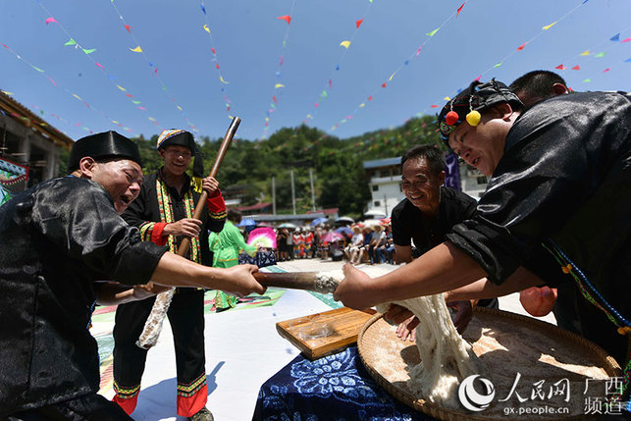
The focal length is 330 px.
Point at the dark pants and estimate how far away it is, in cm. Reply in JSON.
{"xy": [182, 337], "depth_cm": 184.4}
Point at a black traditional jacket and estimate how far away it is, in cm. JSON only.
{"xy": [174, 210], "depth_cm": 196.7}
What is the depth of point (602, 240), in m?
0.889
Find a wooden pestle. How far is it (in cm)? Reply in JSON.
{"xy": [294, 281], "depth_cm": 124.4}
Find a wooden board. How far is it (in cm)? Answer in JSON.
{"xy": [324, 331], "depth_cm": 162.5}
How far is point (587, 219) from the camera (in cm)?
89.6
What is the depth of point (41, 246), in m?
1.032
